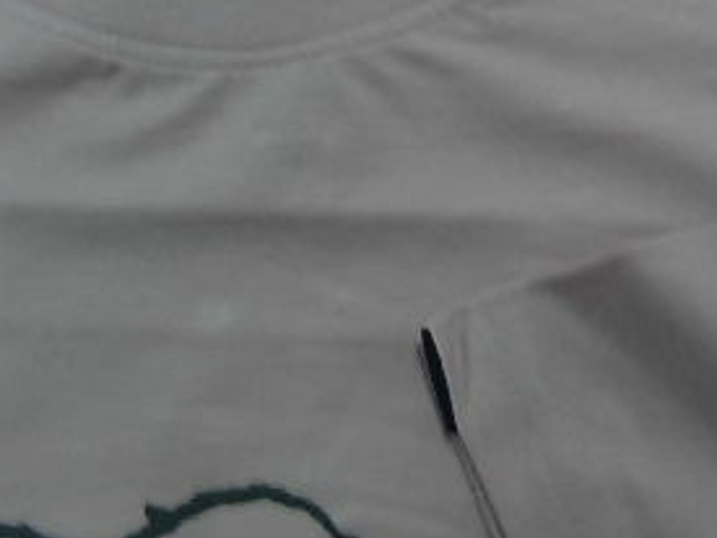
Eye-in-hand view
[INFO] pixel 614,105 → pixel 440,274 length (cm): 4.7
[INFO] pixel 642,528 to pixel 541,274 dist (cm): 4.9
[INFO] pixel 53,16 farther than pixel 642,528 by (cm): 5.3
